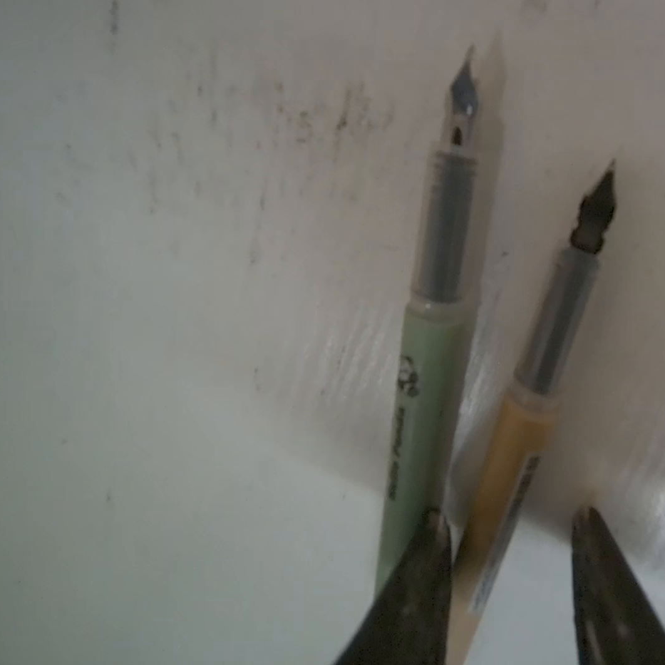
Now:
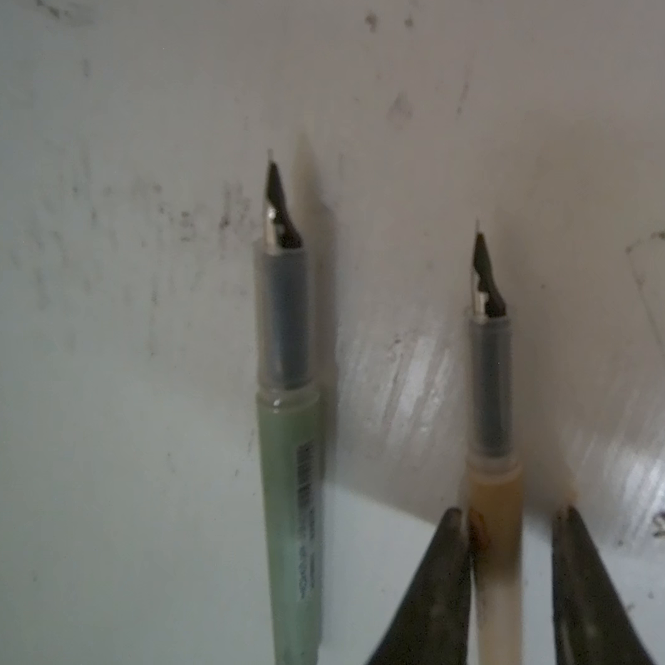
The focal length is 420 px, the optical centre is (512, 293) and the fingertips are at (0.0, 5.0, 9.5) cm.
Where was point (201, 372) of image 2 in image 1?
[300, 282]
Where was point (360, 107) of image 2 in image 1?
[493, 2]
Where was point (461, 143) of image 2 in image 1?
[595, 40]
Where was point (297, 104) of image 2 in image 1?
[429, 0]
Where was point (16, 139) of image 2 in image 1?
[151, 38]
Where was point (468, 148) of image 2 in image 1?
[602, 45]
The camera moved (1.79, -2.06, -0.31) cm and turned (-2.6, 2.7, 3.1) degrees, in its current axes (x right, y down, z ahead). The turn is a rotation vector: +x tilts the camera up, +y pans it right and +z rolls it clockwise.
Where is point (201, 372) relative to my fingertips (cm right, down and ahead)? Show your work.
Same point in image 1: (300, 282)
Lens distortion: small
Corrected for the turn = (300, 282) rotated by (2.6, -2.7, -3.1) degrees = (273, 275)
Shift in y = 275 - 372 = -97 px
Pixels from centre = 275 - 293 = -18 px
Depth = (focal length × move down - pixels from centre × move ahead) / shift = (420 × (-2.06) - (-18) × (-0.31)) / (-97) = (-865.2 - 5.58) / (-97) = -870.78 / (-97) = 9.0 cm
Right of the camera = (x - centre x) × depth / focal length = (201 - 512) × 9.0 / 420 = -6.7 cm
Down from the camera = (y - centre y) × depth / focal length = (372 - 293) × 9.0 / 420 = 1.7 cm
From the fingertips = (right, down, depth) - fingertips = (-6.7, 1.7, 9.0) - (0.0, 5.0, 9.5) = (-6.7, -3.3, -0.5) cm
Between the fingers? no
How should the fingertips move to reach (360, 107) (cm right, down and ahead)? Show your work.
Same point in image 1: (493, 2)
Lens distortion: small
Corrected for the turn = (493, 2) rotated by (2.6, -2.7, -3.1) degrees = (455, -26)
Shift in y = -26 - 107 = -133 px
Pixels from centre = -26 - 293 = -319 px
Depth = (focal length × move down - pixels from centre × move ahead) / shift = (420 × (-2.06) - (-319) × (-0.31)) / (-133) = (-865.2 - 98.89) / (-133) = -964.09 / (-133) = 7.2 cm
Right of the camera ≈ -2.6 cm
Down from the camera ≈ -3.0 cm
From the fingertips = (right, down, depth) - fingertips = (-2.6, -3.0, 7.2) - (0.0, 5.0, 9.5) = (-2.6, -8.0, -2.3) cm
Between the fingers? no
